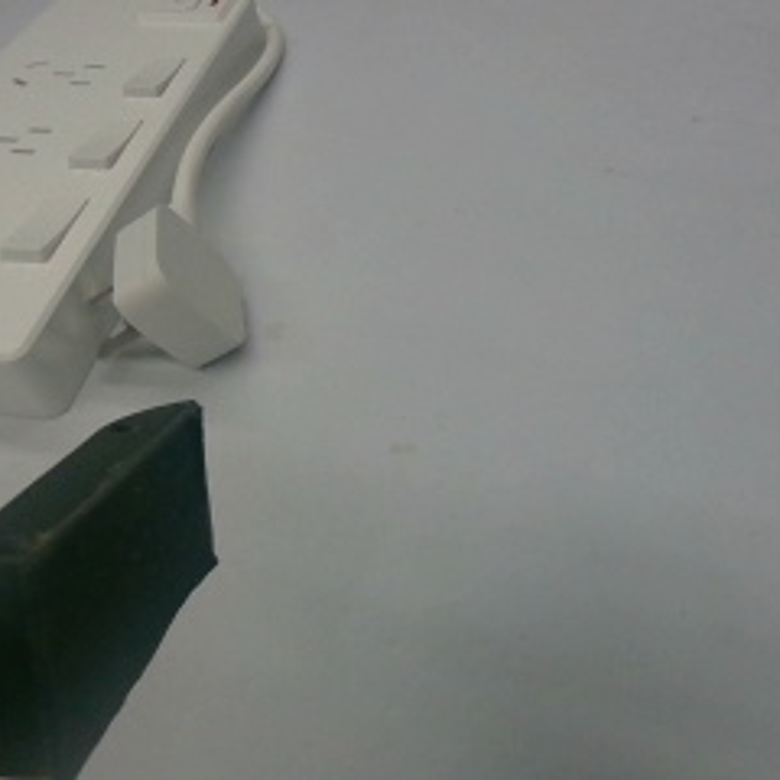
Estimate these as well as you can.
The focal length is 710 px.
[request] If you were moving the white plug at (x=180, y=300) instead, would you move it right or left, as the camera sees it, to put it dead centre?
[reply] right
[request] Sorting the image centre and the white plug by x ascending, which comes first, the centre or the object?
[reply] the object
